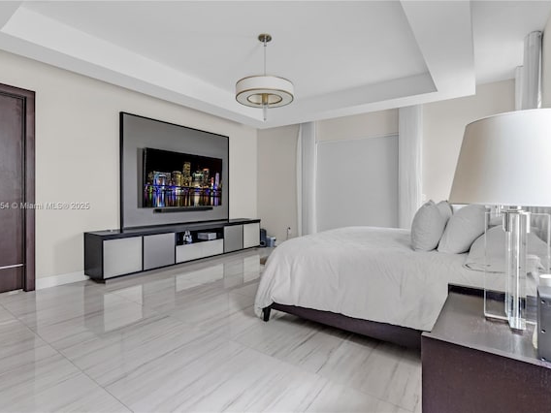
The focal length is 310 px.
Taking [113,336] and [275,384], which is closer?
[275,384]

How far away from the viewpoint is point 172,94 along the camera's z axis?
4.18 meters

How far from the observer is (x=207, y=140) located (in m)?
5.34

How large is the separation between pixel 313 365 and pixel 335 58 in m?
3.30

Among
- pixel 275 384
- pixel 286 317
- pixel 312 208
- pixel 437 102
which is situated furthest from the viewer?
pixel 312 208

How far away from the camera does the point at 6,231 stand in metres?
3.23

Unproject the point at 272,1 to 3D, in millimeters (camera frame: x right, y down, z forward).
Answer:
(-29, -1738, 2645)

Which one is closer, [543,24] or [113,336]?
[113,336]

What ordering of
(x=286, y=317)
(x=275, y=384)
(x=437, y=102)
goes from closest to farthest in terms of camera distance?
(x=275, y=384) < (x=286, y=317) < (x=437, y=102)

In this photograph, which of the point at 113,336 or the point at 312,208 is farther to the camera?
the point at 312,208

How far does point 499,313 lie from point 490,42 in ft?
10.7

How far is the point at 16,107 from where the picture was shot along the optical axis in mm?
3270

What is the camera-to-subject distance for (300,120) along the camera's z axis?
5363 millimetres

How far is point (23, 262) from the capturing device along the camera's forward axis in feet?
10.9

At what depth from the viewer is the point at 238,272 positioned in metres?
4.12

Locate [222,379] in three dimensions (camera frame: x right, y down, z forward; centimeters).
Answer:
(-29, 97, 174)

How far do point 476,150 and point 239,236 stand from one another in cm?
477

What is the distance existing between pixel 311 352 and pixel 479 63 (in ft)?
12.4

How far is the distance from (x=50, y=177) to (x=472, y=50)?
4547 mm

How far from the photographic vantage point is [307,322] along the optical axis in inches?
100

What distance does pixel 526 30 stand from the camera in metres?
2.94

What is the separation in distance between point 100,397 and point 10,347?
3.33 ft

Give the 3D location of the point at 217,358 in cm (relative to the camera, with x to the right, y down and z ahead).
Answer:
(-36, 96, 197)
